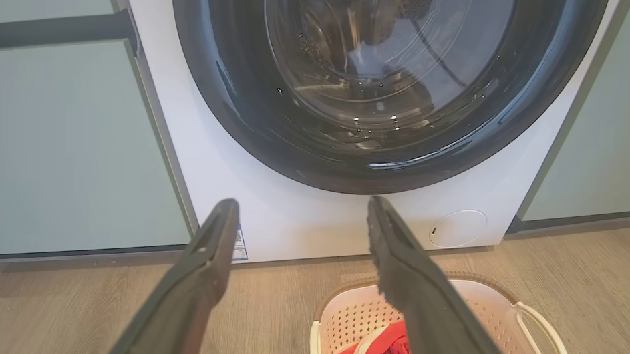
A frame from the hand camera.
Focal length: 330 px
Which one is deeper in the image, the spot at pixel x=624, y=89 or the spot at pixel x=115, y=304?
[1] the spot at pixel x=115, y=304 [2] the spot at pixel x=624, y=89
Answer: 1
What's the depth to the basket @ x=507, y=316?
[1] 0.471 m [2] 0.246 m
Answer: 1
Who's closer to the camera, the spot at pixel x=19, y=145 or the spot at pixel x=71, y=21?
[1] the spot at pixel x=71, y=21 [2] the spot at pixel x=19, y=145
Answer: 1
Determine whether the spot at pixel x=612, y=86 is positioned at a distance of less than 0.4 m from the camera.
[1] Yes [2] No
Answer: 2
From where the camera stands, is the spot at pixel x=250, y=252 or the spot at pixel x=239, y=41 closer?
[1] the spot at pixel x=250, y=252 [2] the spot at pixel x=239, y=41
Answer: 2
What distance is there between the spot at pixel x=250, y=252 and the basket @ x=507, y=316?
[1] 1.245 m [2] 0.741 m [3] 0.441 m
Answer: 3
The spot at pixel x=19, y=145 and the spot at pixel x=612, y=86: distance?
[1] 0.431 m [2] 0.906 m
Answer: 2
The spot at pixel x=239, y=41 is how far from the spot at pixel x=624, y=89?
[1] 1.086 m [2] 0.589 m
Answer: 2
